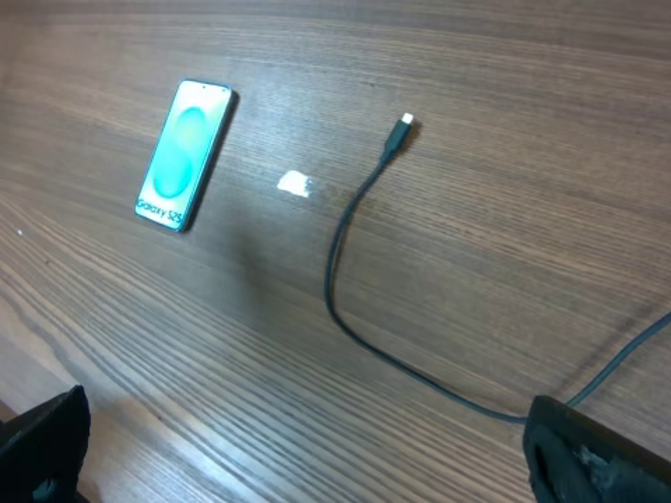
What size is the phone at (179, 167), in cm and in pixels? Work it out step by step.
True span ≈ 14.4 cm
Opposite edges: (159, 223), (210, 82)
Span in pixels = √((210 - 159)² + (223 - 82)²) = 150 px
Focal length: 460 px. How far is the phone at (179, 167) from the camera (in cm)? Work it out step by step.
Depth = focal length × true span / span in pixels = 460 × 14.4 / 150 = 44.2 cm
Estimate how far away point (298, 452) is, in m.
0.353
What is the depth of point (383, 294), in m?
0.343
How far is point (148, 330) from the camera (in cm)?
43.2
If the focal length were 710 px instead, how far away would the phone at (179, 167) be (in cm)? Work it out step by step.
Depth = focal length × true span / span in pixels = 710 × 14.4 / 150 = 68.2 cm
